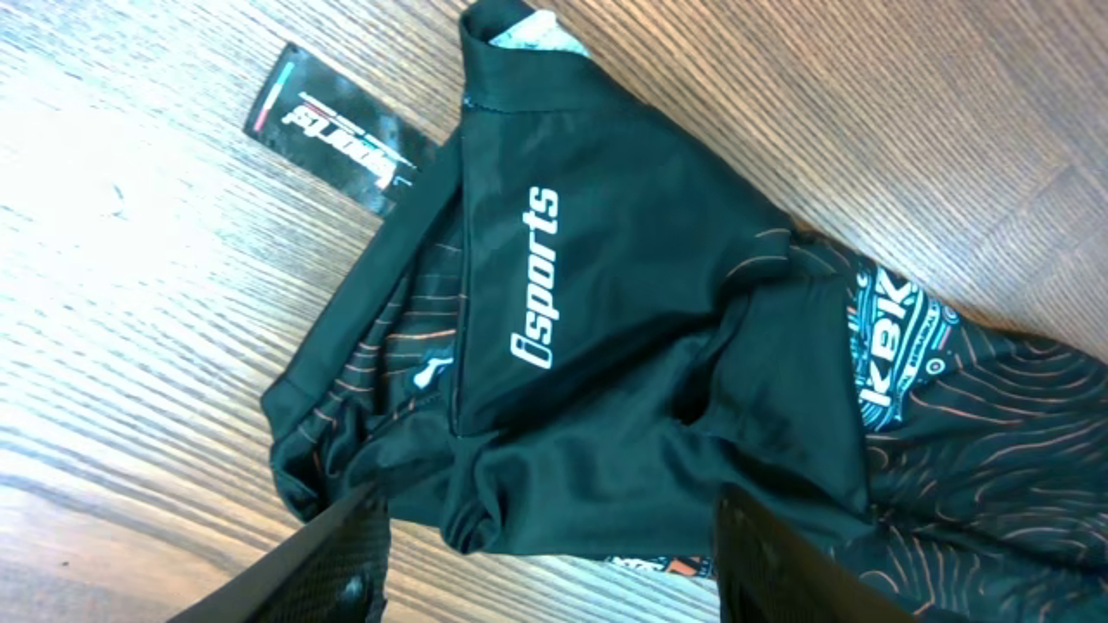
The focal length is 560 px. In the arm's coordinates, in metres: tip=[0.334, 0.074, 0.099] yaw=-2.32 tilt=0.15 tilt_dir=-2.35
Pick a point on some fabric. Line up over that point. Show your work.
Fabric: at (598, 348)
Where the gripper would land: (508, 278)
Error right in the picture: about 0.031 m
Error up in the picture: about -0.026 m
Picture right, in the arm's axes = (cos(yaw), sin(yaw)) = (cos(-2.32), sin(-2.32)) = (-0.681, -0.732)
Picture up, in the arm's axes = (-sin(yaw), cos(yaw)) = (0.732, -0.681)
Move = error right * picture right + error up * picture up = 0.031 * (-0.681, -0.732) + (-0.026) * (0.732, -0.681) = (-0.040, -0.005) m
Target = tip + move = (0.334, 0.074) + (-0.040, -0.005) = (0.294, 0.069) m
Length of the move = sqrt((-0.040)^2 + (-0.005)^2) = 0.040 m
Lined up before moving (within 0.02 m)? 0.040 >= 0.02, so no
